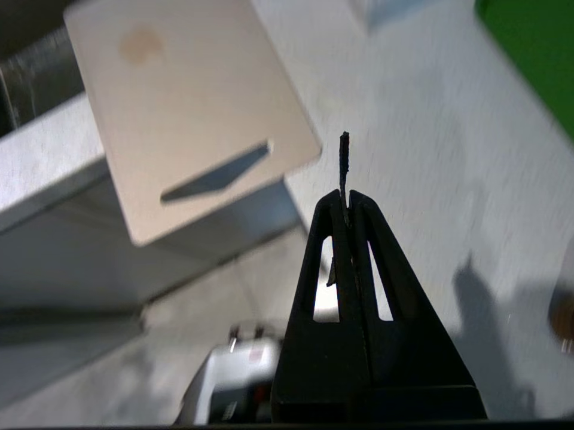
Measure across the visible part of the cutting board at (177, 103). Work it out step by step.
Physical size ≈ 24.8 cm
Edges: (98, 128), (284, 70)
Size in pixels = √((284 - 98)² + (128 - 70)²) = 195 px
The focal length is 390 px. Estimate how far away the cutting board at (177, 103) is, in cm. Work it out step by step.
Depth = focal length · physical size / size in pixels = 390 · 24.8 / 195 = 49.6 cm
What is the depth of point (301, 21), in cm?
49.6
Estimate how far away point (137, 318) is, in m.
1.286
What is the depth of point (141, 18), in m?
0.535
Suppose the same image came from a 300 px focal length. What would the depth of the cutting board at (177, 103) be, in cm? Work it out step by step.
Depth = focal length · physical size / size in pixels = 300 · 24.8 / 195 = 38.2 cm
